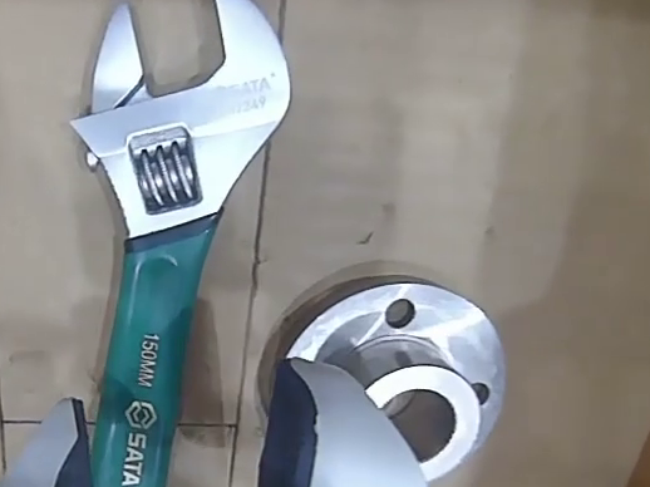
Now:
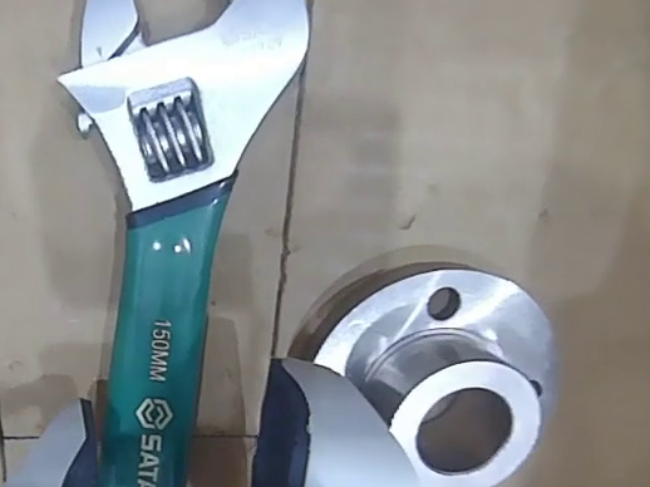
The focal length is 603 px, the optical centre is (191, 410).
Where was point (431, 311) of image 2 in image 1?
[388, 320]
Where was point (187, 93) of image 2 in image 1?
moved
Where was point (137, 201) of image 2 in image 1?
moved
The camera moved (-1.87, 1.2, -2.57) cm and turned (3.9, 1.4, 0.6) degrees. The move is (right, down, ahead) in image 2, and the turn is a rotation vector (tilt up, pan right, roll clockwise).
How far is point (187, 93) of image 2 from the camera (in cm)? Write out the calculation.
In image 1: it moved, so can't triangulate
Estimated depth ≈ 10.6 cm
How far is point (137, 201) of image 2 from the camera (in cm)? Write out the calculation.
In image 1: it moved, so can't triangulate
Estimated depth ≈ 11.1 cm
